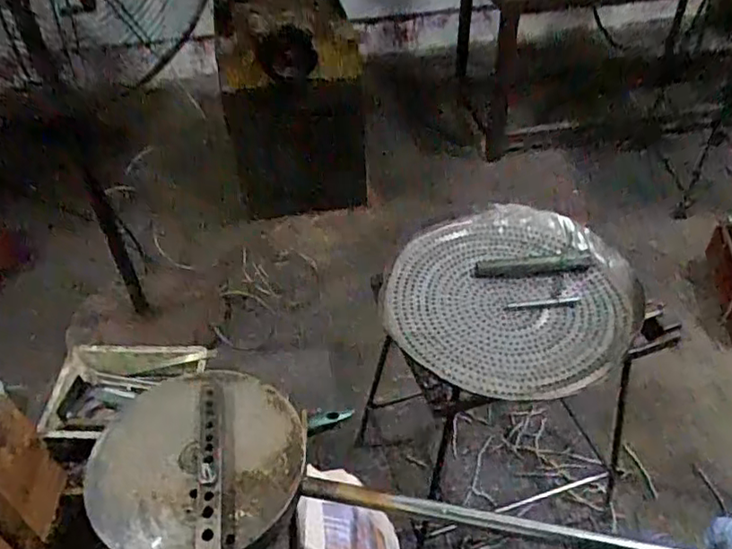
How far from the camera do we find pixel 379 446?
155.9 centimetres

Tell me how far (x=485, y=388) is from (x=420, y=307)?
0.173m

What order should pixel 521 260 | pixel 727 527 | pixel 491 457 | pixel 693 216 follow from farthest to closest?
pixel 693 216
pixel 491 457
pixel 521 260
pixel 727 527

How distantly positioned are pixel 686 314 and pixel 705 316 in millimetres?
51

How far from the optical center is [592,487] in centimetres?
137.1

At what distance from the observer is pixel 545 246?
1019 millimetres

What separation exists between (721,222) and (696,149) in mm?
377

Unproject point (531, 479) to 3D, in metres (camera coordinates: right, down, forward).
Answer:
(0.392, 0.486, 1.444)

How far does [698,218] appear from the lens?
2.040 m

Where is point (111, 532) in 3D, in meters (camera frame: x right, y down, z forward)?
(-0.206, 0.209, 0.493)

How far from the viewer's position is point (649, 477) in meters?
1.446

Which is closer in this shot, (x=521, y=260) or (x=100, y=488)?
(x=100, y=488)

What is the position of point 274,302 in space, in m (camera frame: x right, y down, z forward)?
(-0.262, 0.081, 1.754)

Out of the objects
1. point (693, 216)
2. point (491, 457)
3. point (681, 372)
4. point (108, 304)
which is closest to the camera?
point (491, 457)

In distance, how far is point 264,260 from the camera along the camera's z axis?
1.686 m

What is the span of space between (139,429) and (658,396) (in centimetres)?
145.4

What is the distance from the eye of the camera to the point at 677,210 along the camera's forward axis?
2046 mm

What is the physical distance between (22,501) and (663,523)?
1307mm

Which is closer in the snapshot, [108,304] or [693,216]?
[108,304]

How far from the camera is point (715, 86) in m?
2.391

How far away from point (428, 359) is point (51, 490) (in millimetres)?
483

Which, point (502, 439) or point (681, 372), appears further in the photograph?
point (681, 372)

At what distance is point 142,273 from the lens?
5.753ft
